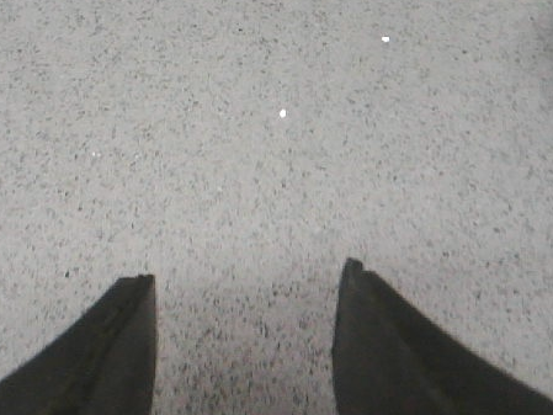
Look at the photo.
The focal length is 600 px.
Please estimate how far the point at <429, 285> lies from the point at <217, 315>. Use centimeters. Tell me briefly.
Answer:
Just about 11.1 cm.
Please estimate how far the point at <207, 271> lies from the point at <435, 230>. Use centimeters. Tell me briefly.
Answer:
Just about 12.5 cm.
Please estimate how far the point at <181, 186> lies from the point at <524, 388>. Use centimeters. Tell me briefly.
Answer:
Just about 27.9 cm.
Given the point at <435, 230> and the point at <524, 388>, return the one closer to the camera. Tell me briefly.
Answer:
The point at <524, 388>, I think.
